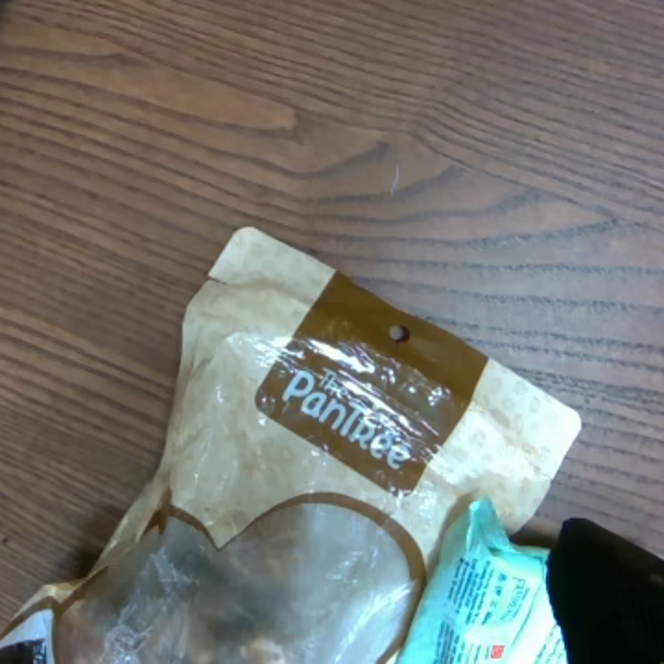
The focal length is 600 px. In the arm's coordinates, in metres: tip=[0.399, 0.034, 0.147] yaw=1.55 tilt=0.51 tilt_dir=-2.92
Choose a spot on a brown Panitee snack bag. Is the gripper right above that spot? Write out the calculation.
Brown Panitee snack bag: at (355, 425)
Where the gripper would land: (302, 438)
Error right in the picture ≈ 0.020 m
Error up in the picture ≈ 0.005 m
Picture right, in the arm's axes = (cos(yaw), sin(yaw)) = (cos(1.55), sin(1.55)) = (0.021, 1.000)
Picture up, in the arm's axes = (-sin(yaw), cos(yaw)) = (-1.000, 0.021)
Move = error right * picture right + error up * picture up = 0.020 * (0.021, 1.000) + 0.005 * (-1.000, 0.021) = (-0.005, 0.020) m
Goal = tip + move = (0.399, 0.034) + (-0.005, 0.020) = (0.394, 0.054) m
Distance to move = sqrt((-0.005)^2 + 0.020^2) = 0.021 m
Lined up (within 0.02 m)? 0.021 >= 0.02, so no
